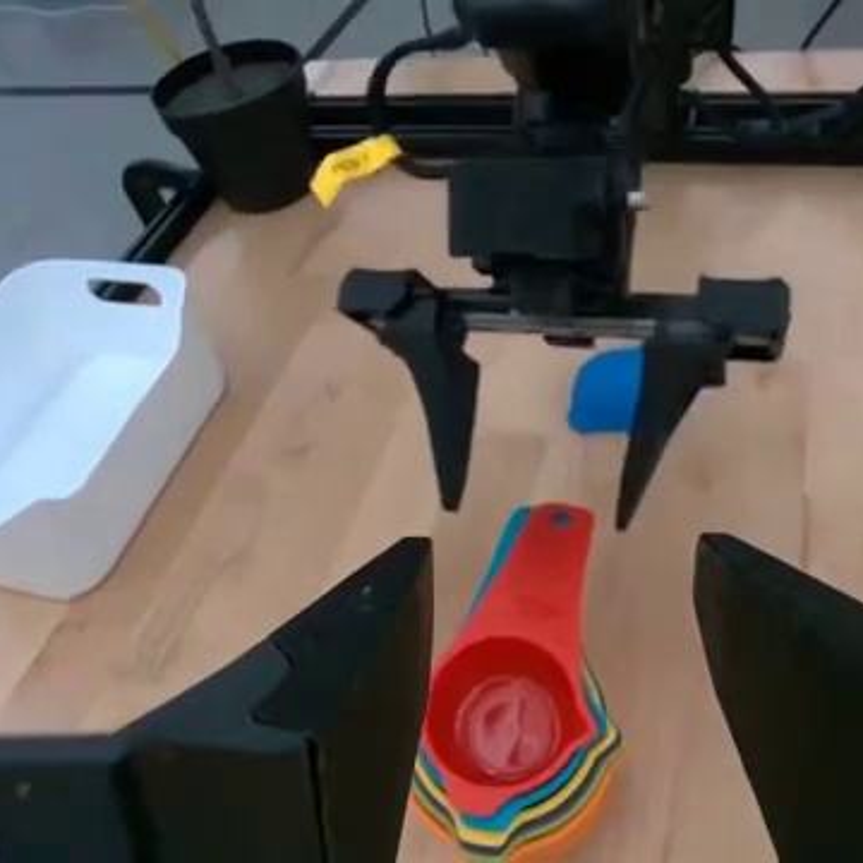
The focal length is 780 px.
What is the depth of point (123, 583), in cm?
42.7
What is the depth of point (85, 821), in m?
0.036
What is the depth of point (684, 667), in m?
0.350
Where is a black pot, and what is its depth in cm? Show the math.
Pixel: (243, 130)
Edges: (187, 147), (309, 110)
Size in pixels = √((309 − 187)² + (147 − 110)²) = 127 px
True size ≈ 9.8 cm
Distance from the camera = focal length × true size / size in pixels = 780 × 9.8 / 127 = 60.2 cm
